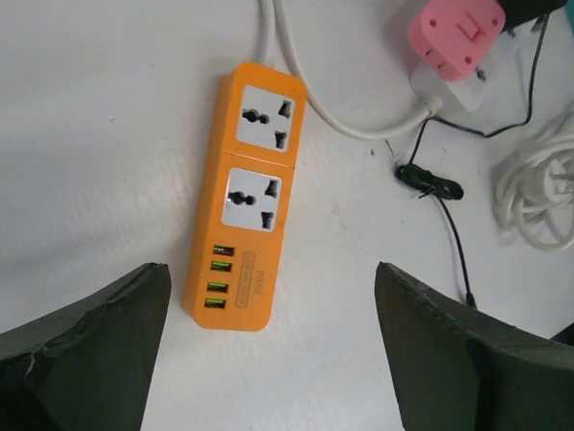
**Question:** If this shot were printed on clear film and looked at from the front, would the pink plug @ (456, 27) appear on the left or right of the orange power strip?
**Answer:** Right.

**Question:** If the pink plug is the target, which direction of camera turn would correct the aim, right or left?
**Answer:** Right.

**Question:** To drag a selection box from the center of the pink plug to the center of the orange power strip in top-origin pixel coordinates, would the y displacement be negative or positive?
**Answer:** Positive.

